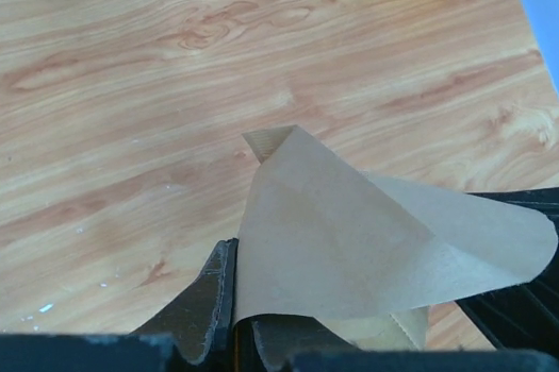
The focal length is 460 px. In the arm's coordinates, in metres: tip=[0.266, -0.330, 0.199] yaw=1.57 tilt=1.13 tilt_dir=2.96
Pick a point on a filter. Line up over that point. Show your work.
Filter: pixel (376, 248)
Going straight down, the gripper lands at: (235, 251)
Gap right in the picture ≈ 0.017 m
Gap up in the picture ≈ -0.003 m
Picture right, in the arm's axes = (cos(yaw), sin(yaw)) = (cos(1.57), sin(1.57)) = (0.001, 1.000)
Picture up, in the arm's axes = (-sin(yaw), cos(yaw)) = (-1.000, 0.001)
Move = gap right · picture right + gap up · picture up = 0.017 · (0.001, 1.000) + (-0.003) · (-1.000, 0.001) = (0.003, 0.017) m
Target = tip + move = (0.266, -0.330) + (0.003, 0.017) = (0.269, -0.313) m
Distance to move = √(0.003² + 0.017²) = 0.017 m
Lined up before the move (within 0.02 m)? 0.017 < 0.02, so yes
